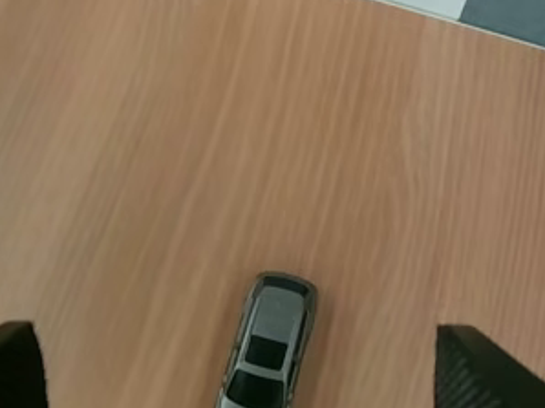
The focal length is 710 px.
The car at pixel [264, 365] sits 25.4 cm from the camera.
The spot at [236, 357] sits 25.7 cm from the camera.
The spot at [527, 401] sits 8.6 cm from the camera.
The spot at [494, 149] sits 30.9 cm from the camera.
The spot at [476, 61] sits 32.2 cm from the camera.
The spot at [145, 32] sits 31.5 cm from the camera.
